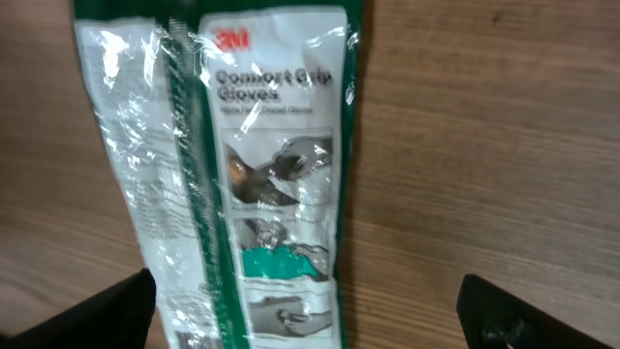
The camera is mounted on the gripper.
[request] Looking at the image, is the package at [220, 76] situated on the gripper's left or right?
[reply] Left
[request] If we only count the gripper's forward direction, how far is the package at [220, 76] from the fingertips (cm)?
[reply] 7.0 cm
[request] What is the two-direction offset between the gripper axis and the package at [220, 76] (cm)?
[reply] 3.8 cm to the left, then 5.3 cm up
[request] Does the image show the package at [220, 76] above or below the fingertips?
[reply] Above
